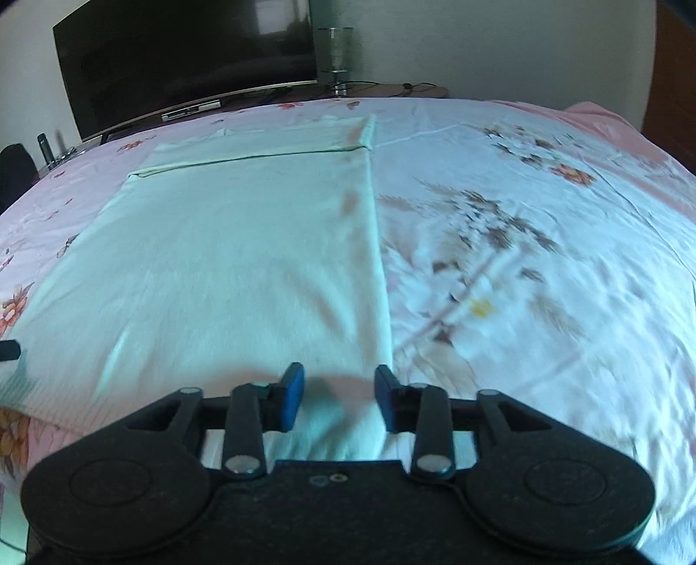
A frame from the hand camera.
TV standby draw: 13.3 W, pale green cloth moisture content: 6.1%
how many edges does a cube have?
12 edges
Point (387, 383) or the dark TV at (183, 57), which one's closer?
Point (387, 383).
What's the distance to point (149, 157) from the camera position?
47.3 cm.
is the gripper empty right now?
Yes, it's empty.
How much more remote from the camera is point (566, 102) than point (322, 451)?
91.6 cm.
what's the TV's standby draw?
13.3 W
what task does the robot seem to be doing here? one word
Folding
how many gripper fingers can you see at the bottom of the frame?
There are two gripper fingers.
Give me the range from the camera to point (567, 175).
35.3 cm.
